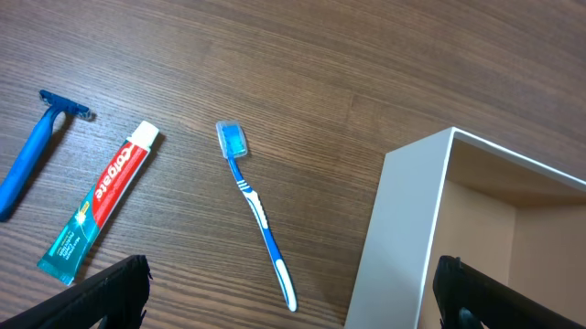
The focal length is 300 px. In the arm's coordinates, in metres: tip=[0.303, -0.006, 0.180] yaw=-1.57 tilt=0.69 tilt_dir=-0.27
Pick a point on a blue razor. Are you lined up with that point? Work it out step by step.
Blue razor: at (61, 105)
Going straight down, the gripper lands at: (247, 242)
Offset right in the image ≈ -0.166 m
Offset up in the image ≈ 0.115 m
Image right, in the arm's axes = (cos(yaw), sin(yaw)) = (cos(-1.57), sin(-1.57)) = (0.001, -1.000)
Image up, in the arm's axes = (-sin(yaw), cos(yaw)) = (1.000, 0.001)
Move = offset right * image right + offset up * image up = -0.166 * (0.001, -1.000) + 0.115 * (1.000, 0.001) = (0.115, 0.166) m
Goal = tip + move = (0.303, -0.006) + (0.115, 0.166) = (0.418, 0.160) m
Length of the move = sqrt(0.115^2 + 0.166^2) = 0.202 m
Lined up (within 0.02 m)? 0.202 >= 0.02, so no
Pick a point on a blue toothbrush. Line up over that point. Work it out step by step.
Blue toothbrush: at (231, 135)
Going straight down, the gripper lands at: (247, 242)
Offset right in the image ≈ -0.021 m
Offset up in the image ≈ 0.099 m
Image right, in the arm's axes = (cos(yaw), sin(yaw)) = (cos(-1.57), sin(-1.57)) = (0.001, -1.000)
Image up, in the arm's axes = (-sin(yaw), cos(yaw)) = (1.000, 0.001)
Move = offset right * image right + offset up * image up = -0.021 * (0.001, -1.000) + 0.099 * (1.000, 0.001) = (0.099, 0.021) m
Goal = tip + move = (0.303, -0.006) + (0.099, 0.021) = (0.402, 0.015) m
Length of the move = sqrt(0.099^2 + 0.021^2) = 0.101 m
Lined up already (within 0.02 m)? 0.101 >= 0.02, so no
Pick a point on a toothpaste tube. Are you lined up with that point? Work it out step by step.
Toothpaste tube: at (59, 263)
Going straight down, the gripper lands at: (247, 242)
Offset right in the image ≈ -0.150 m
Offset up in the image ≈ -0.017 m
Image right, in the arm's axes = (cos(yaw), sin(yaw)) = (cos(-1.57), sin(-1.57)) = (0.001, -1.000)
Image up, in the arm's axes = (-sin(yaw), cos(yaw)) = (1.000, 0.001)
Move = offset right * image right + offset up * image up = -0.150 * (0.001, -1.000) + (-0.017) * (1.000, 0.001) = (-0.017, 0.150) m
Goal = tip + move = (0.303, -0.006) + (-0.017, 0.150) = (0.286, 0.144) m
Length of the move = sqrt((-0.017)^2 + 0.150^2) = 0.151 m
Lined up (within 0.02 m)? 0.151 >= 0.02, so no
